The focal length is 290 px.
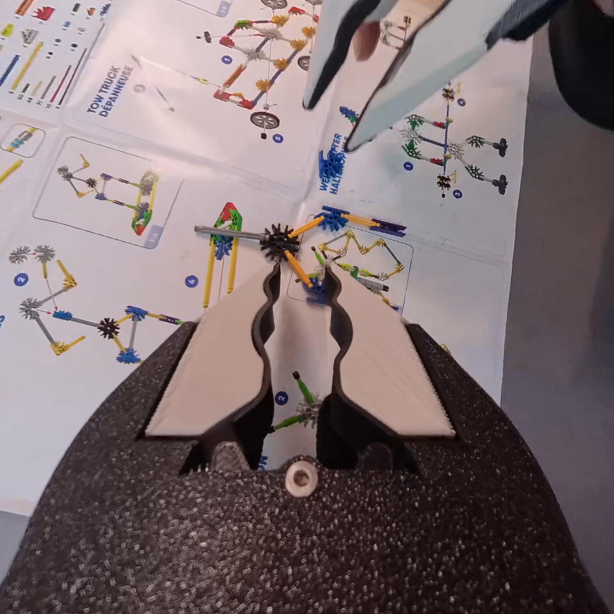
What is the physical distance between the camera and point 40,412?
13.8 centimetres

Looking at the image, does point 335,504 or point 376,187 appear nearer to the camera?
point 335,504

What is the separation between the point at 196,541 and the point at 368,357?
0.056 metres

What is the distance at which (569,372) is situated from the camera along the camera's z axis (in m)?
0.182

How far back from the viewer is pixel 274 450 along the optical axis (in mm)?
151

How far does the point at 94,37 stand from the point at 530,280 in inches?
12.55

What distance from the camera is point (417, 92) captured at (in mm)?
122

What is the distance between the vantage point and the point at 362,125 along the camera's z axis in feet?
0.447

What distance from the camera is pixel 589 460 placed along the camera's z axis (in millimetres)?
173

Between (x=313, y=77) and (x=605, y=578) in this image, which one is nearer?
(x=313, y=77)

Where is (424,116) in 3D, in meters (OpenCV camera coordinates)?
(0.085, -0.137, 0.200)

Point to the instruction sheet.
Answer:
(119, 377)

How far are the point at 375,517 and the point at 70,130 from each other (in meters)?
0.230

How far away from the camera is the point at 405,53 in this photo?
11.5cm

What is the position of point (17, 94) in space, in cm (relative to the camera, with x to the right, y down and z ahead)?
(-16.7, -12.3, 16.2)

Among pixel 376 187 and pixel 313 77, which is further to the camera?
pixel 376 187

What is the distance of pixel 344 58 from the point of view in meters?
0.132
